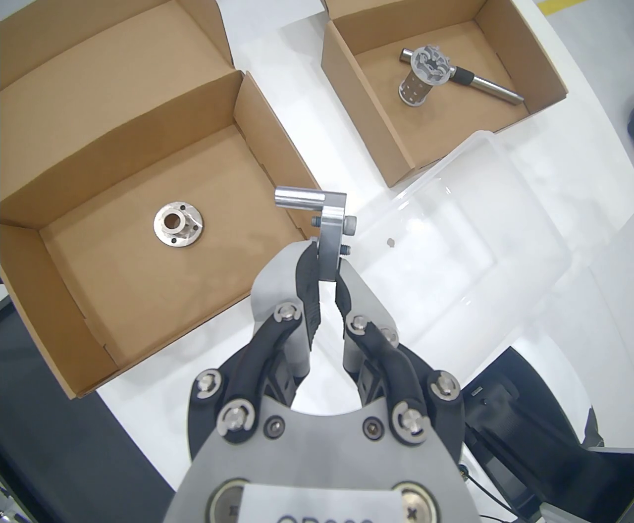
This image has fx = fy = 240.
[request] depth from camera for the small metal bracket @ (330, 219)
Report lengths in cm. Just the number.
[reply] 12.7
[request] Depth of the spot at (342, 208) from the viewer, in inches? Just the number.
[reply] 5.0
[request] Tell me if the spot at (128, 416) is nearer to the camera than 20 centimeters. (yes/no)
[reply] no
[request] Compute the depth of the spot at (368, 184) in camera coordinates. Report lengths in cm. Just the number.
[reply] 33.4
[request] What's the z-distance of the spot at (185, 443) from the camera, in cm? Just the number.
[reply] 28.5
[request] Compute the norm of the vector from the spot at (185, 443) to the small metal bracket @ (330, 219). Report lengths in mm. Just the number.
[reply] 341
